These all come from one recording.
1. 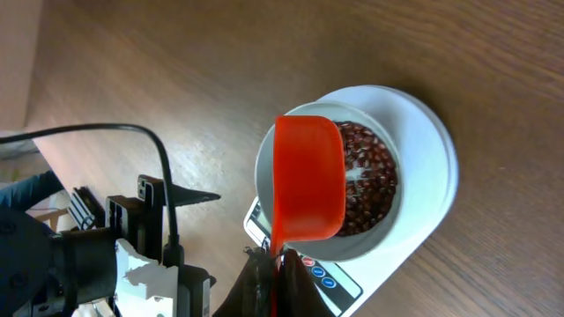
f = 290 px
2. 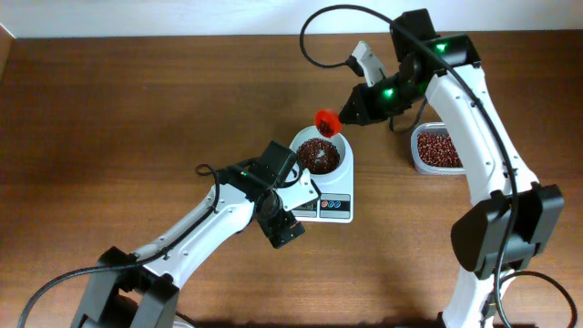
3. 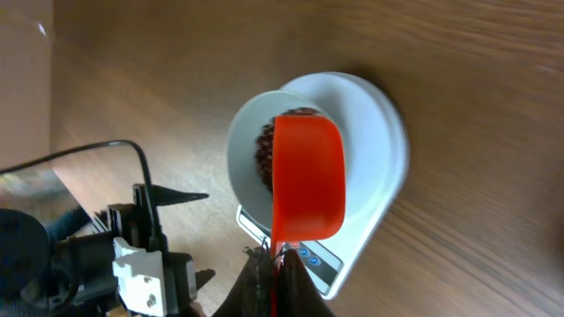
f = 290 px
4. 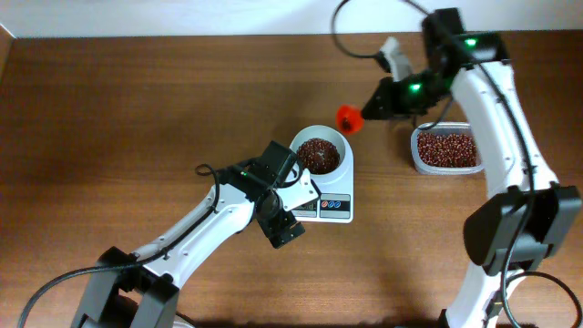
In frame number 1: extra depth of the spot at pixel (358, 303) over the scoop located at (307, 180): 7 inches
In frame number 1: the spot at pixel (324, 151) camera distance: 4 inches
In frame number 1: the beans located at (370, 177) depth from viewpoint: 9 inches
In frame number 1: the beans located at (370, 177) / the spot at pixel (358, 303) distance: 5 inches
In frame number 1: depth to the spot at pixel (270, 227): 13 inches
